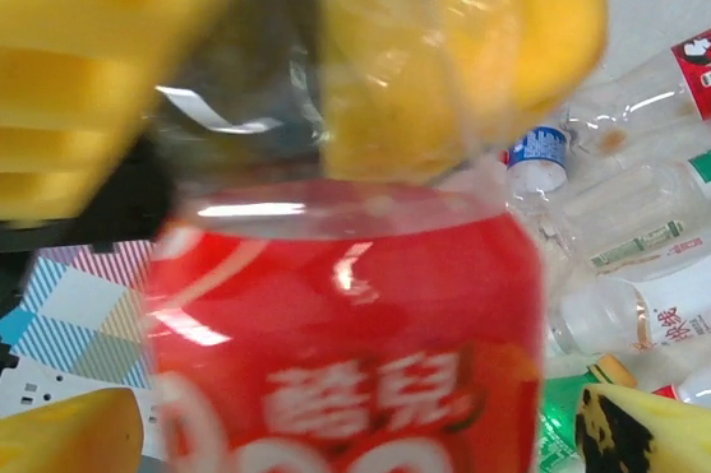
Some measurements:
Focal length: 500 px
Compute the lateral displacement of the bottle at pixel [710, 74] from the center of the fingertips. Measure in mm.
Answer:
284 to the right
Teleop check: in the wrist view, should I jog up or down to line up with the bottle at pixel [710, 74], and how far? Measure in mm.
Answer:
5 up
